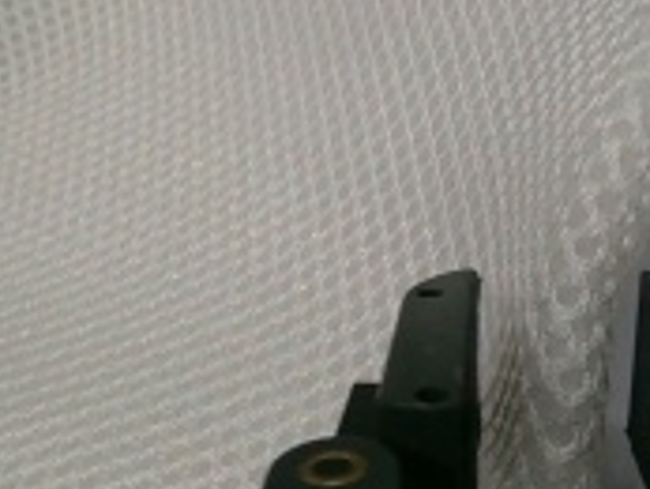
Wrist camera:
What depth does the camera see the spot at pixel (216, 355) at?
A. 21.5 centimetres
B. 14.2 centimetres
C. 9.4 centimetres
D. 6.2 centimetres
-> B.
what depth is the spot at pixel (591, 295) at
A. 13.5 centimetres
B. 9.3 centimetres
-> B.
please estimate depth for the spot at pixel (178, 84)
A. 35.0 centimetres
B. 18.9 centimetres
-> B.
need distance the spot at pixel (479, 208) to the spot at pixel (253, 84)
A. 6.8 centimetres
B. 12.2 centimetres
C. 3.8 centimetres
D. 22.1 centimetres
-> A.
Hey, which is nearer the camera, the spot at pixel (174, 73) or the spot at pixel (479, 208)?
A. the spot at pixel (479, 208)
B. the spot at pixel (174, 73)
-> A.
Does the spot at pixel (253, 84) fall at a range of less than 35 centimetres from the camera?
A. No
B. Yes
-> B.
